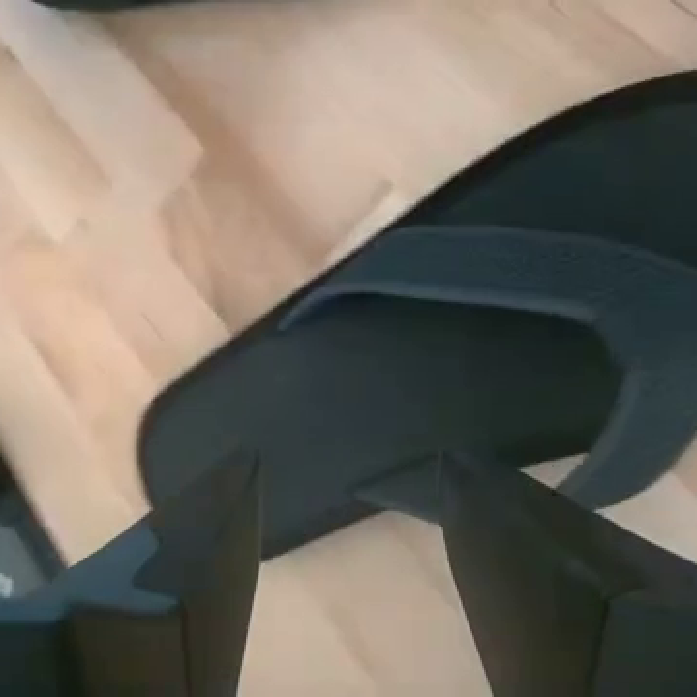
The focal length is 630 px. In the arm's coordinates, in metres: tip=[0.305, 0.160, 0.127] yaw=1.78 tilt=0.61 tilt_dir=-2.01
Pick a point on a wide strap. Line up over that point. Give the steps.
Wide strap: pixel (666, 310)
Spot straight below the gripper: (498, 406)
Error right in the picture ≈ 0.048 m
Error up in the picture ≈ 0.031 m
Picture right, in the arm's axes = (cos(yaw), sin(yaw)) = (cos(1.78), sin(1.78)) = (-0.208, 0.978)
Picture up, in the arm's axes = (-sin(yaw), cos(yaw)) = (-0.978, -0.208)
Move = error right × picture right + error up × picture up = 0.048 × (-0.208, 0.978) + 0.031 × (-0.978, -0.208) = (-0.040, 0.040) m
Target = tip + move = (0.305, 0.160) + (-0.040, 0.040) = (0.265, 0.200) m
Length of the move = √((-0.040)² + 0.040²) = 0.057 m
Lined up before moving (within 0.02 m)? 0.057 ≥ 0.02, so no
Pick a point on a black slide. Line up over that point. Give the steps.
Black slide: pixel (461, 357)
Spot straight below the gripper: (498, 406)
Error right in the picture ≈ -0.013 m
Error up in the picture ≈ 0.017 m
Picture right, in the arm's axes = (cos(yaw), sin(yaw)) = (cos(1.78), sin(1.78)) = (-0.208, 0.978)
Picture up, in the arm's axes = (-sin(yaw), cos(yaw)) = (-0.978, -0.208)
Move = error right × picture right + error up × picture up = -0.013 × (-0.208, 0.978) + 0.017 × (-0.978, -0.208) = (-0.014, -0.016) m
Target = tip + move = (0.305, 0.160) + (-0.014, -0.016) = (0.291, 0.144) m
Length of the move = √((-0.014)² + (-0.016)²) = 0.021 m
Lined up before moving (within 0.02 m)? 0.021 ≥ 0.02, so no
